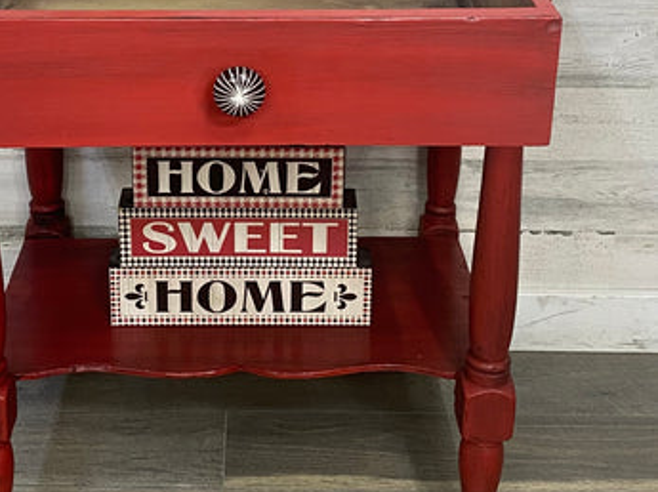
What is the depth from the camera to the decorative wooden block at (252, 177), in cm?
157.7
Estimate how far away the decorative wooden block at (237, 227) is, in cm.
159.4
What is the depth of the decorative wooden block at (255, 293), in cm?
161.2
